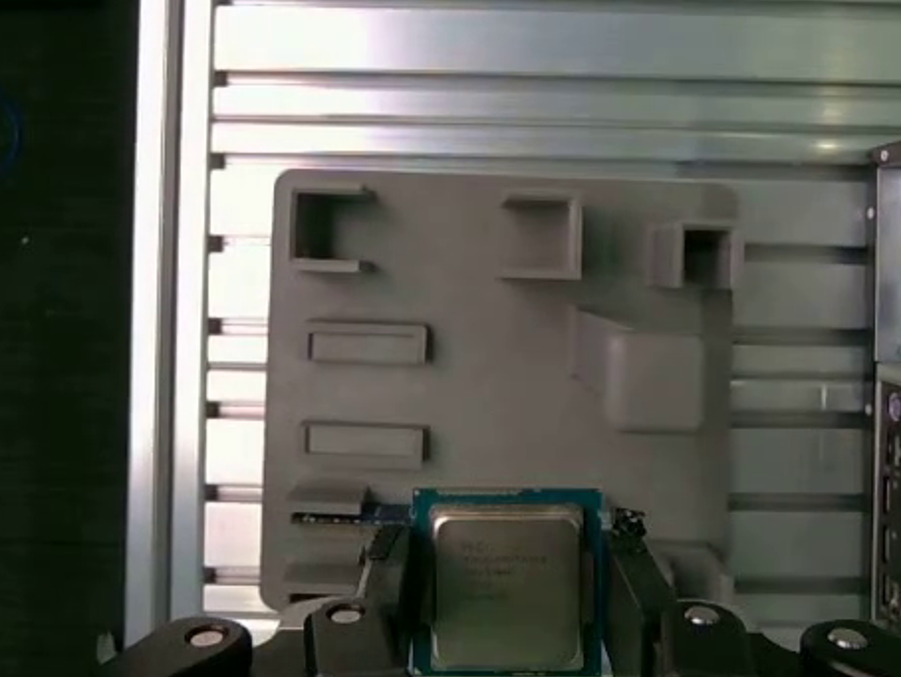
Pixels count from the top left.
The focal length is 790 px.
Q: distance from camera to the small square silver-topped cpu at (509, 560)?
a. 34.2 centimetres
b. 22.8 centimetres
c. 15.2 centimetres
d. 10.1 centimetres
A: c
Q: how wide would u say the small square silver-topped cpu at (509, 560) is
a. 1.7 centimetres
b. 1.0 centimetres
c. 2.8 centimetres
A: c
